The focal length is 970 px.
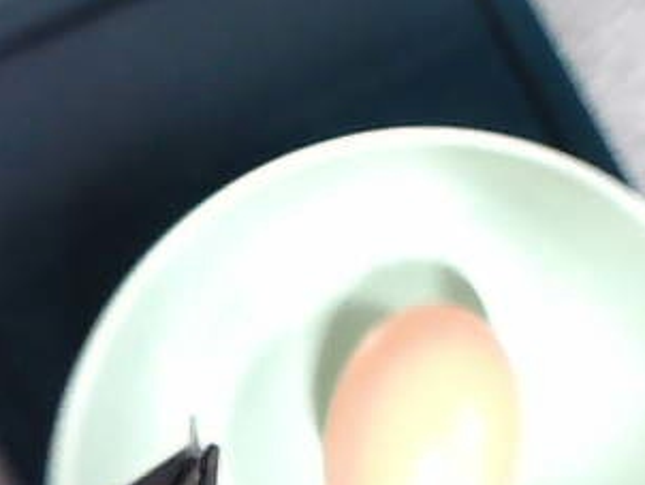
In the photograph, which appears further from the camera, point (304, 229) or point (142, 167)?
point (142, 167)

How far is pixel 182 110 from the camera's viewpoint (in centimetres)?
24.6

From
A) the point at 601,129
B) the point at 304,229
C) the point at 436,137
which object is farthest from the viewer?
the point at 601,129

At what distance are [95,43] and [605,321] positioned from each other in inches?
5.50

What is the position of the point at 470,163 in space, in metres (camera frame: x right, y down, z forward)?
(0.030, -0.016, 0.194)

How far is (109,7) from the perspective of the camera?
9.77 inches

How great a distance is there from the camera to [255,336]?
8.98 inches

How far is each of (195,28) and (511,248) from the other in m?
0.096

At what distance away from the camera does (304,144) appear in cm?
24.6

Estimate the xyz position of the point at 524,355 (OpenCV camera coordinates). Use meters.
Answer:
(0.049, 0.028, 0.235)

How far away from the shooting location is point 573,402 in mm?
224

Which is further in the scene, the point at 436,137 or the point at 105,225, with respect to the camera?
the point at 105,225

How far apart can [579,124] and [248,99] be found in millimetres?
84

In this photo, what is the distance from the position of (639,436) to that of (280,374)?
0.277 ft

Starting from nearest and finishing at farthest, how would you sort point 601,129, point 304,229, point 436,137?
point 436,137 → point 304,229 → point 601,129

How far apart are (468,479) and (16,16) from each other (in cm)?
15.3

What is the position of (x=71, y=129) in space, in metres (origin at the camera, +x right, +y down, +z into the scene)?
(-0.060, -0.027, 0.246)

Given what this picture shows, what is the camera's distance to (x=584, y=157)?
24.2 centimetres

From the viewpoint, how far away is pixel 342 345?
9.29 inches

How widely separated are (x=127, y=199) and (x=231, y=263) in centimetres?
5.2

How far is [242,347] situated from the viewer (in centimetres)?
22.6

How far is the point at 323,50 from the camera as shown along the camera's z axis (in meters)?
0.247
